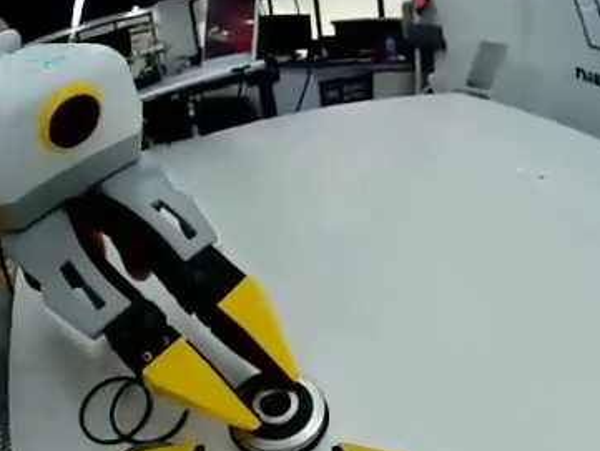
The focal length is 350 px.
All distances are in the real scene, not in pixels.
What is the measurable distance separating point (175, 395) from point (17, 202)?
95 millimetres

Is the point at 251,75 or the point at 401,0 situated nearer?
the point at 251,75

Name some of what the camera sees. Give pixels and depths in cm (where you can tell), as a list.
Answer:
- rings (123, 413)
- wheel (285, 423): 12.3 cm

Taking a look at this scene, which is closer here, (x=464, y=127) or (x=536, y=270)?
(x=536, y=270)

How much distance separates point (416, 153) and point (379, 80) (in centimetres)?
201.6

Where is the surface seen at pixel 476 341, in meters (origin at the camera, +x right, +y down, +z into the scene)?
(0.104, 0.063, 0.178)

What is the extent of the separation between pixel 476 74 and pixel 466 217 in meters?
2.237

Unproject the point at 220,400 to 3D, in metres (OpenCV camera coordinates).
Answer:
(-0.028, 0.063, 0.114)

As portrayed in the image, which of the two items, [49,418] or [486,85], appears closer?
[49,418]

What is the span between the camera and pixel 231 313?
0.136 meters

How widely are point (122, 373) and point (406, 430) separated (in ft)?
0.505

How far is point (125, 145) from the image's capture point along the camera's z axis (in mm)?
139

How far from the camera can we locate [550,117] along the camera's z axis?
65.45 inches

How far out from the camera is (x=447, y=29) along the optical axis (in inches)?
81.64

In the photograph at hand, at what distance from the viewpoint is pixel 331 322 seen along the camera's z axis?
20.0 cm

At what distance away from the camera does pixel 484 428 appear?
13.0cm

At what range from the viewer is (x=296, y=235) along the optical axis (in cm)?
28.6

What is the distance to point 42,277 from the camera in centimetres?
11.0
